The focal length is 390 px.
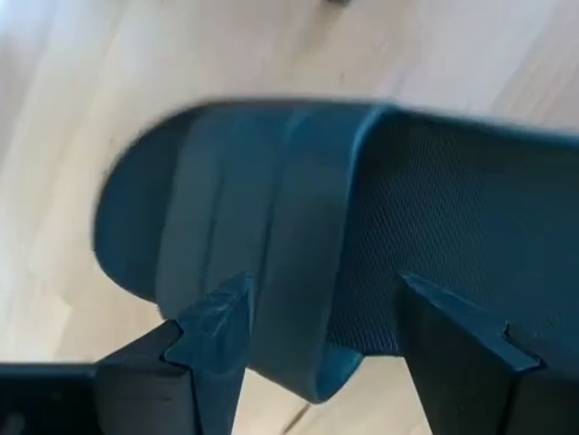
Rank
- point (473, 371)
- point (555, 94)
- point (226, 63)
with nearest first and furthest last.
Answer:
point (473, 371) → point (555, 94) → point (226, 63)

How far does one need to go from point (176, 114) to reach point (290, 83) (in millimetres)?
59

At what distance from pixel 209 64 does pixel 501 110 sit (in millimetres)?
136

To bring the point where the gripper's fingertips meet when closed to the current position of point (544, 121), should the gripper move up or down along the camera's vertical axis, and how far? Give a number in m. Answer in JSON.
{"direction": "up", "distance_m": 0.058}

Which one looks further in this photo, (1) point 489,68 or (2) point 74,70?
(2) point 74,70

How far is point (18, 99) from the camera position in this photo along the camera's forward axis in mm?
237

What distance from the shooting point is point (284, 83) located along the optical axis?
186 mm

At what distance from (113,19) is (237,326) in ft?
0.669

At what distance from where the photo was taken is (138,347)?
6.3 cm

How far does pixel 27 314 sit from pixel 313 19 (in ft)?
0.805

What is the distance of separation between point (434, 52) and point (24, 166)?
24.2 centimetres

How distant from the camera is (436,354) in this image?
0.082 meters

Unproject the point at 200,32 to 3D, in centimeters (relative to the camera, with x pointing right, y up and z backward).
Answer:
(-4.5, 9.4, -19.7)

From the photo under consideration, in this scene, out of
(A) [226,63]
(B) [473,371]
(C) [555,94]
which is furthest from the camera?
(A) [226,63]

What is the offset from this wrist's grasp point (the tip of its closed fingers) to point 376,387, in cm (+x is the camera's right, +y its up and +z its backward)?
(3.3, -5.8, -6.9)

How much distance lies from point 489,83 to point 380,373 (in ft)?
0.434

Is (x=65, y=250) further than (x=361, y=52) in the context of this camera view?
Yes

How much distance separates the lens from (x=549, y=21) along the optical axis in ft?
0.500

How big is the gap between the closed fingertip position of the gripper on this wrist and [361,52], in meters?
0.116

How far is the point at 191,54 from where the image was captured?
20.0cm

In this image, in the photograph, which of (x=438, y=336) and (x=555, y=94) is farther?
(x=555, y=94)

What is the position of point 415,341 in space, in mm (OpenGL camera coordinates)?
(29, -29, -91)

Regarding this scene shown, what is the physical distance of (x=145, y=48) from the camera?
0.208 metres

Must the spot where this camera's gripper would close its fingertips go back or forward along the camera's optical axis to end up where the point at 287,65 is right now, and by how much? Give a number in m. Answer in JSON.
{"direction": "forward", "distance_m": 0.075}

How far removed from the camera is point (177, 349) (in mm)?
64

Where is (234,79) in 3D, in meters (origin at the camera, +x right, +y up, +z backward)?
(-0.027, 0.068, -0.193)

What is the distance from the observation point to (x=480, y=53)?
0.160m
